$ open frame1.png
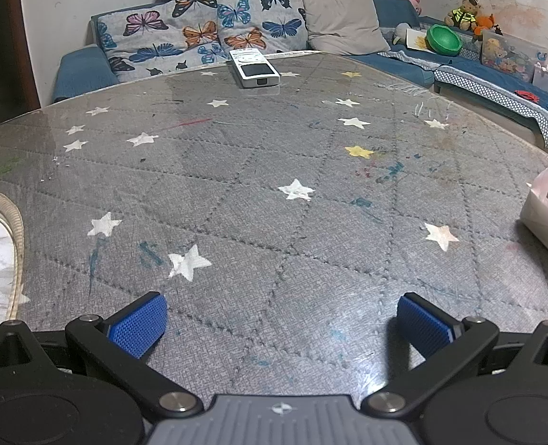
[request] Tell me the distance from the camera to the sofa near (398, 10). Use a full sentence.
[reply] The z-distance from the camera to the sofa near (398, 10) is 93 inches.
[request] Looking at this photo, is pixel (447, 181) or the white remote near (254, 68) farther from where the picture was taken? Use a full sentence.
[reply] Comparing how far pixel (447, 181) and the white remote near (254, 68) are from the camera, the farther is the white remote near (254, 68).
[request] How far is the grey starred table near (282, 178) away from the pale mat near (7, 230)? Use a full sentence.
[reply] The distance of the grey starred table near (282, 178) from the pale mat near (7, 230) is about 8 inches.
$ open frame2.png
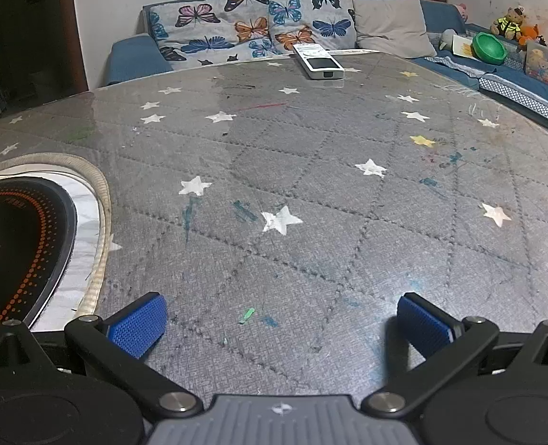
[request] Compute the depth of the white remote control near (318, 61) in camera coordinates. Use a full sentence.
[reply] The distance between the lens and the white remote control near (318, 61) is 17 inches.
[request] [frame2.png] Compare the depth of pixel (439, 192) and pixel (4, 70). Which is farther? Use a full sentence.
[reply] Of pixel (439, 192) and pixel (4, 70), the more remote from the camera is pixel (4, 70).
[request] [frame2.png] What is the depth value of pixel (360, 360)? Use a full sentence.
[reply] The distance from the camera to pixel (360, 360) is 5 inches.
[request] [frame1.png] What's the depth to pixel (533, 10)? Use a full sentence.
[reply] The depth of pixel (533, 10) is 68 inches.
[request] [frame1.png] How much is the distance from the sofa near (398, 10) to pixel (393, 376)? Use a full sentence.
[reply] A straight line from the sofa near (398, 10) to pixel (393, 376) would be 118 inches long.
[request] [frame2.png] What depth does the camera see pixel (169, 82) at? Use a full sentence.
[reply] Pixel (169, 82) sits 17 inches from the camera.
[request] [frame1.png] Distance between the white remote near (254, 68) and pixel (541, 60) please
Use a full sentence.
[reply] Pixel (541, 60) lies at a distance from the white remote near (254, 68) of about 96 inches.
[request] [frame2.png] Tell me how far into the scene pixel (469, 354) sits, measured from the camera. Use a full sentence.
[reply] Measured from the camera, pixel (469, 354) is 3 inches away.
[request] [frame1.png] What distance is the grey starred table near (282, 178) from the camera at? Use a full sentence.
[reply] Along the camera's viewing axis, the grey starred table near (282, 178) is 9 inches out.
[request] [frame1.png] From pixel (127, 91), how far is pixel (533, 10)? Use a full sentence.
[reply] Between pixel (127, 91) and pixel (533, 10), the distance is 112 inches.
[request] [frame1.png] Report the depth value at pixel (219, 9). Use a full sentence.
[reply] The scene depth at pixel (219, 9) is 64 inches.
